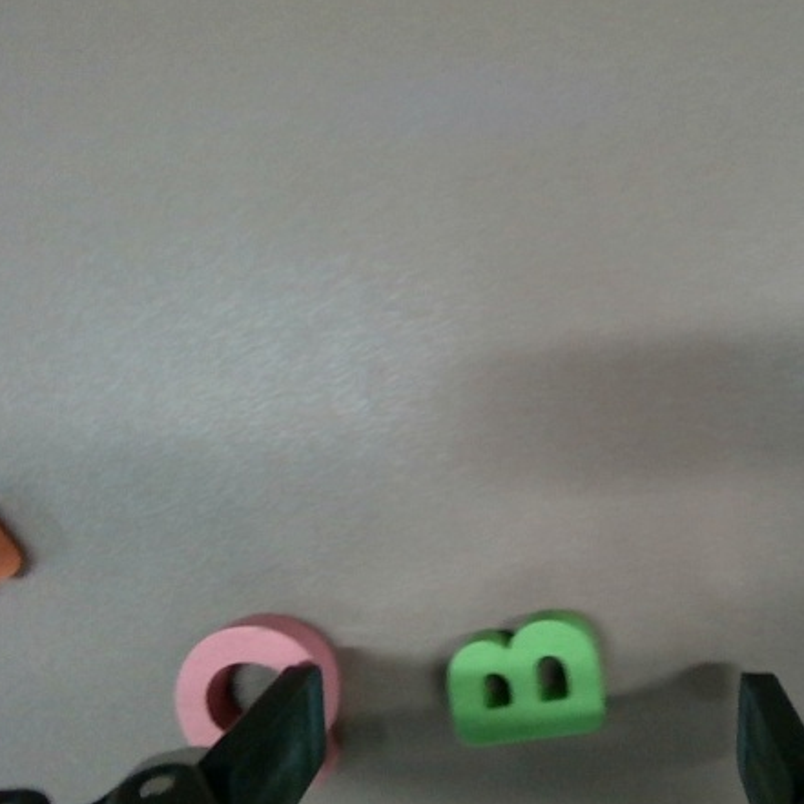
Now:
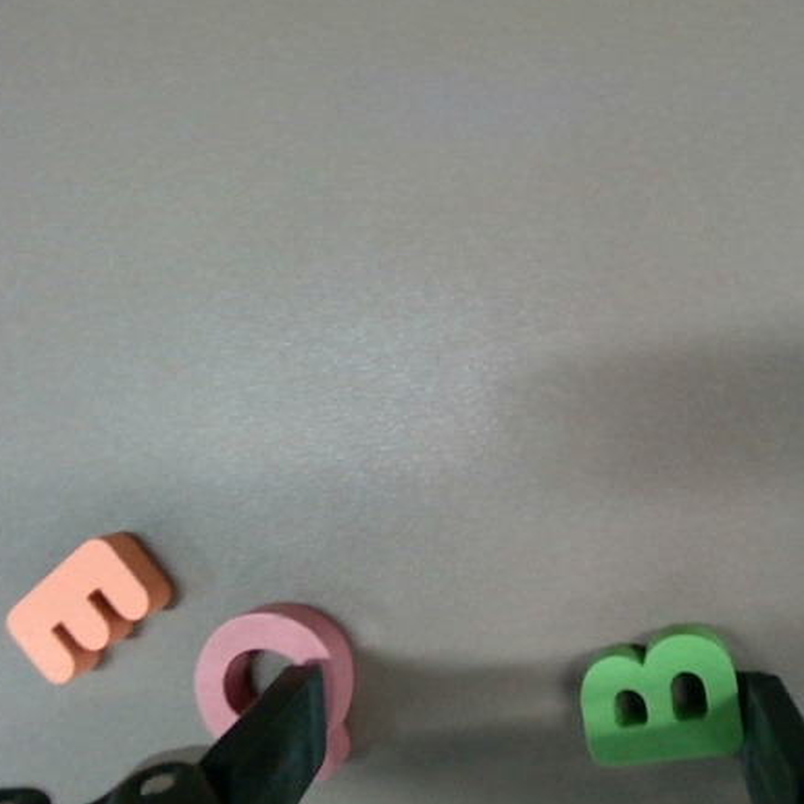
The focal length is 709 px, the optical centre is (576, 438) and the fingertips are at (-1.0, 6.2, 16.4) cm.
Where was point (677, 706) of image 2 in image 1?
[541, 688]
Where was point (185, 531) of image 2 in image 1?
[39, 497]
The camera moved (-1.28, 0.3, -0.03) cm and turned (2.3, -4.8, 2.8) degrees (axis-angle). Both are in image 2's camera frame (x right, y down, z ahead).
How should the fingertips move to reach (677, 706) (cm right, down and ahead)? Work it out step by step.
Same point in image 1: (541, 688)
Lens distortion: small
Without the rotation = (541, 688) rotated by (-2.3, 4.8, -2.8) degrees = (613, 720)
Parallax in x = 613 − 677 = -64 px
Pixels from centre = 613 − 576 = 37 px
Depth = (focal length × move right − pixels from centre × move ahead) / parallax = (709 × (-1.28) − 37 × (-0.03)) / (-64) = (-907.52 − (-1.11)) / (-64) = -906.41 / (-64) = 14.2 cm
Right of the camera = (x − centre x) × depth / focal length = (677 − 576) × 14.2 / 709 = 2.0 cm
Down from the camera = (y − centre y) × depth / focal length = (706 − 438) × 14.2 / 709 = 5.4 cm
Offset = (right, down, depth) − fingertips = (2.0, 5.4, 14.2) − (-1.0, 6.2, 16.4) = (3.0, -0.8, -2.2) cm
Is that point where the fingertips would close? maybe
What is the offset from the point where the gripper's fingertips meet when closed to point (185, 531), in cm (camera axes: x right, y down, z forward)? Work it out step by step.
Same point in image 1: (39, 497)
Lens distortion: small
Without the rotation = (39, 497) rotated by (-2.3, 4.8, -2.8) degrees = (129, 545)
Parallax in x = 129 − 185 = -56 px
Pixels from centre = 129 − 576 = -447 px
Depth = (focal length × move right − pixels from centre × move ahead) / parallax = (709 × (-1.28) − (-447) × (-0.03)) / (-56) = (-907.52 − 13.41) / (-56) = -920.93 / (-56) = 16.4 cm
Right of the camera = (x − centre x) × depth / focal length = (185 − 576) × 16.4 / 709 = -9.0 cm
Down from the camera = (y − centre y) × depth / focal length = (531 − 438) × 16.4 / 709 = 2.2 cm
Offset = (right, down, depth) − fingertips = (-9.0, 2.2, 16.4) − (-1.0, 6.2, 16.4) = (-8.0, -4.0, 0.0) cm
Is that point where the fingertips would close? no
